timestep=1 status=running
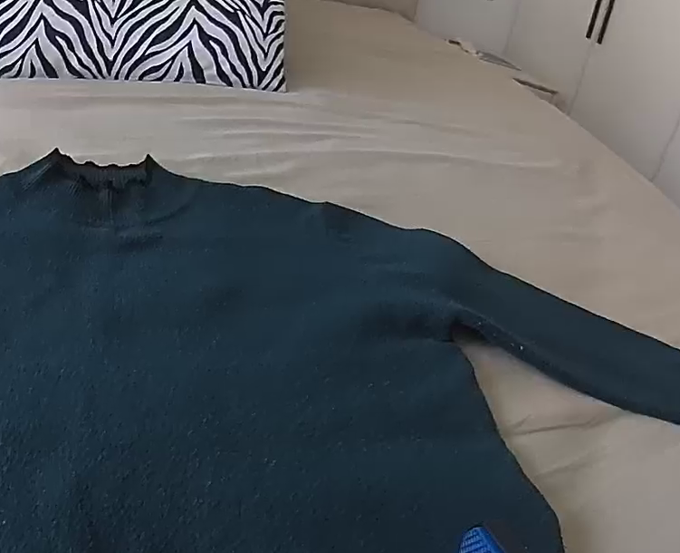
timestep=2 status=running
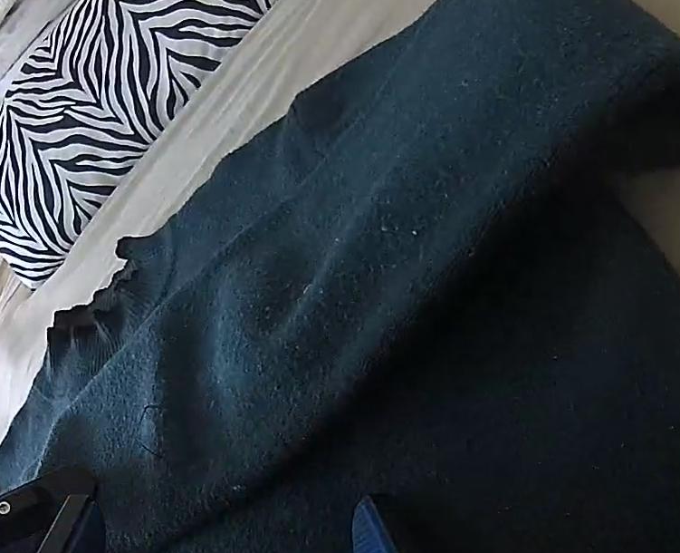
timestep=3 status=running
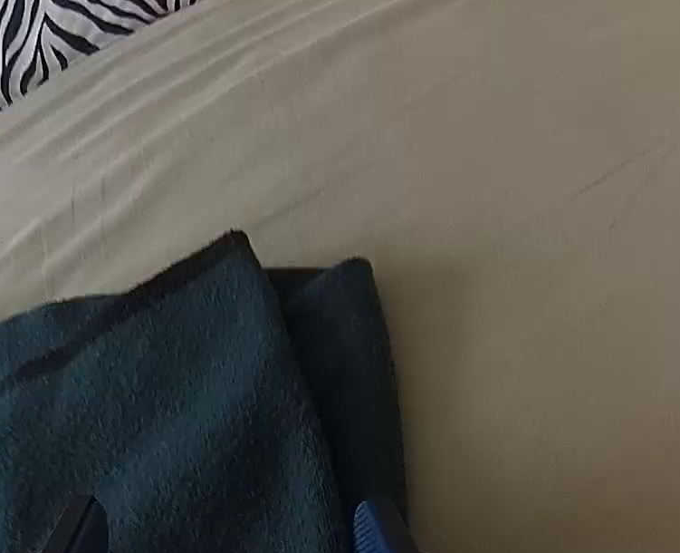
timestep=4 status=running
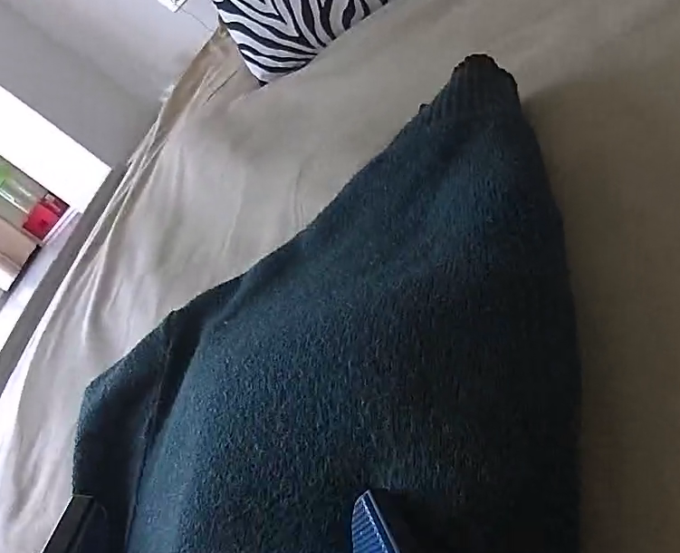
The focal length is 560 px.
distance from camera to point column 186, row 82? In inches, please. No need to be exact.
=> 52 in
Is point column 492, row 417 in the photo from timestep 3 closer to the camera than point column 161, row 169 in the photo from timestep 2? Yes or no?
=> Yes
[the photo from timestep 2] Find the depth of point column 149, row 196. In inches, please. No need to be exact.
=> 19 in
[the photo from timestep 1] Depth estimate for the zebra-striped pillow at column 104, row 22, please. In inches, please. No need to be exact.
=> 29 in
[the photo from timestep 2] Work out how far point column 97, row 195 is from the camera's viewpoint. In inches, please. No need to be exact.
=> 28 in
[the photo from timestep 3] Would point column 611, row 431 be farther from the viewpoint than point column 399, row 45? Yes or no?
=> No
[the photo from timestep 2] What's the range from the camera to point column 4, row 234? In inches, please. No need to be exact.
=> 30 in
